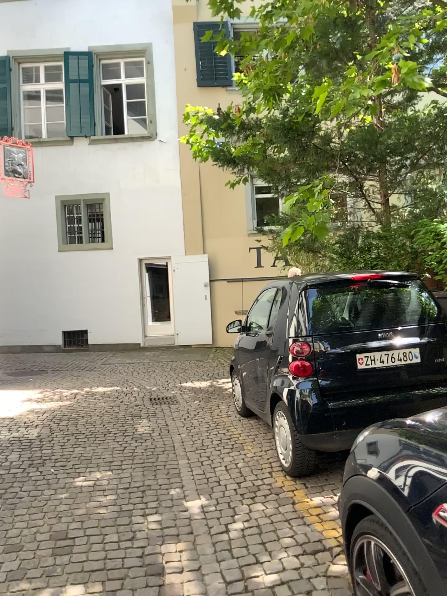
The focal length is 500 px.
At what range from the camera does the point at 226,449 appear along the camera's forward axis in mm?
4512

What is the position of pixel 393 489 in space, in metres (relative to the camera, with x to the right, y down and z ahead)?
(0.57, 0.65, 1.69)

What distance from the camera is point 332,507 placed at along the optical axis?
125 inches

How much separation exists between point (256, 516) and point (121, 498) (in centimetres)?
102

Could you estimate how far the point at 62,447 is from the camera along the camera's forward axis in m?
4.67

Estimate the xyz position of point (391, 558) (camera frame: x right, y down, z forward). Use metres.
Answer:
(0.56, 0.88, 1.67)

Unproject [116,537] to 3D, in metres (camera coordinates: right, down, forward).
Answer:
(-0.64, 1.44, 2.95)

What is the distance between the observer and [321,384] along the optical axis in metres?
3.55

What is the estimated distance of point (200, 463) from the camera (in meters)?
4.20

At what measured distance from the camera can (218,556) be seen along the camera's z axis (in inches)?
107

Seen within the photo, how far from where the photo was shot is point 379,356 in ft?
12.0

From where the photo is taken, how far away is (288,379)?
3.77 metres

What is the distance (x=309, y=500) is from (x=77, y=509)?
156 cm

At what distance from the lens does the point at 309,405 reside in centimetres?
350
